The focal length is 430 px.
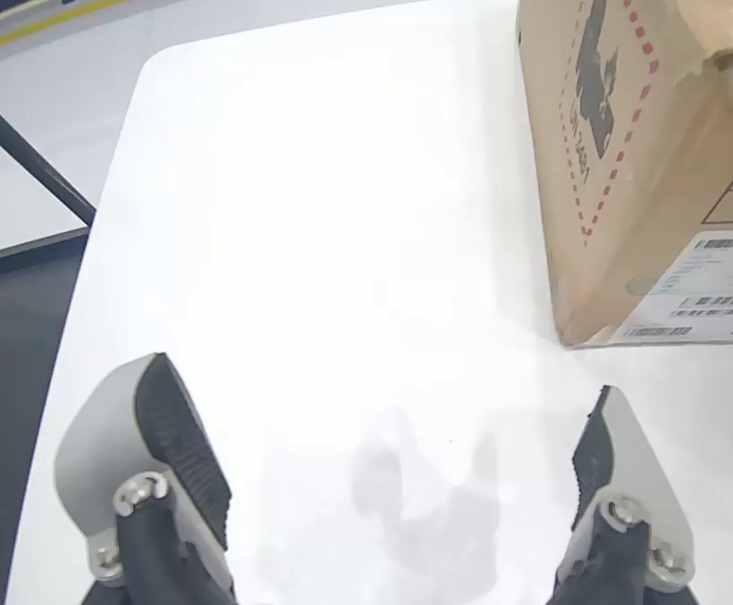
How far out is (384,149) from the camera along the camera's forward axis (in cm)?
34.0

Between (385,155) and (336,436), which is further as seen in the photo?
(385,155)

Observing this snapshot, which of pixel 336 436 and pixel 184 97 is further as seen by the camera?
pixel 184 97

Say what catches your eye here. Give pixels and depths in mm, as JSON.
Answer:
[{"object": "box", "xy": [659, 161], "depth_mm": 131}]

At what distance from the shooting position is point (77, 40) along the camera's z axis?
5.760 feet

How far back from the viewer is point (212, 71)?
0.427 metres

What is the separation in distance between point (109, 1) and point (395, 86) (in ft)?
6.944

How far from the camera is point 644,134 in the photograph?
137mm

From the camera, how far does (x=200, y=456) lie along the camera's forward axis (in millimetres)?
104

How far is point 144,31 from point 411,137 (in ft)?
6.054

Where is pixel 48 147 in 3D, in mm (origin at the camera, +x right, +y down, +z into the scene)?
(-1027, -498, 1448)

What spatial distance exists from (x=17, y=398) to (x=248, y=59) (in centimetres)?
50.3

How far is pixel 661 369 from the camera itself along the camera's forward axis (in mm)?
222

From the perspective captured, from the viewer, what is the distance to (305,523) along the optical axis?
212 mm

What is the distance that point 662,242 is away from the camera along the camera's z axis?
15.7 cm

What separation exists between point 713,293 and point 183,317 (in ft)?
0.985

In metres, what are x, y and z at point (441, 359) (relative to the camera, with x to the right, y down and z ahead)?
(0.044, 0.034, 0.248)

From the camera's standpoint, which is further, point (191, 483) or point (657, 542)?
point (191, 483)
